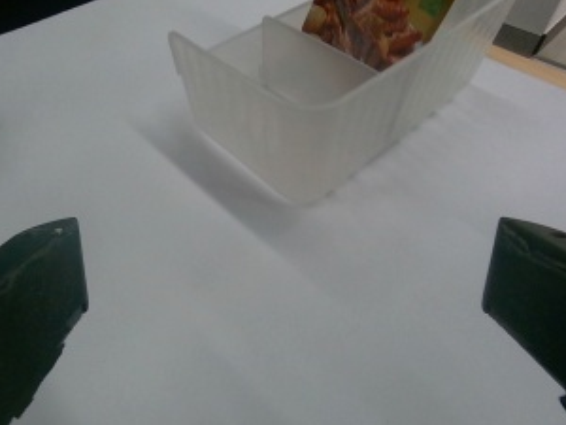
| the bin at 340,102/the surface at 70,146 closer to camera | The bin at 340,102 |
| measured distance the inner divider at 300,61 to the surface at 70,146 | 0.20m |
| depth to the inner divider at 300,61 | 0.32m |
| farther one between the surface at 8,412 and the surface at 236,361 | The surface at 236,361 |
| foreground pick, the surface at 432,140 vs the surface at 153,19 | The surface at 432,140 |
